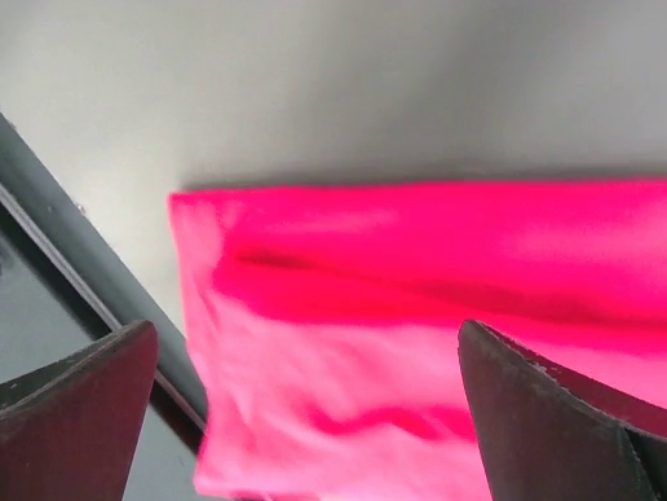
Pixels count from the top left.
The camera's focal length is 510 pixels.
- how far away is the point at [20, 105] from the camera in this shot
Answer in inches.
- 7.6 in.
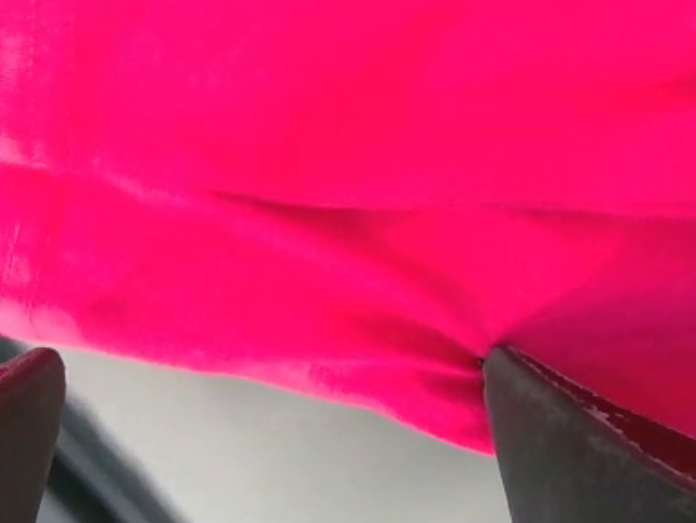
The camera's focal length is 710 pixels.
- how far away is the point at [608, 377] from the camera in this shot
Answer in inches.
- 5.4 in.
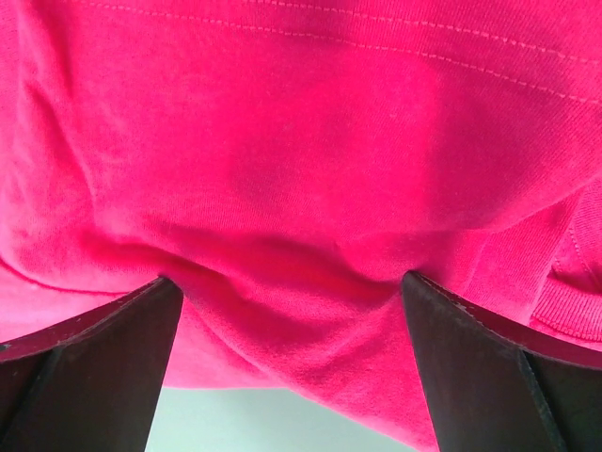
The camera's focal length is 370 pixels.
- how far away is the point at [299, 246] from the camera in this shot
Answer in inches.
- 6.1 in.
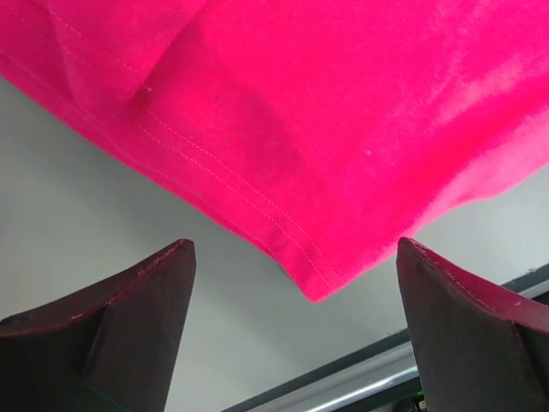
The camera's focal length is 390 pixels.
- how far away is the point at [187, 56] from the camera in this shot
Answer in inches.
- 5.5 in.
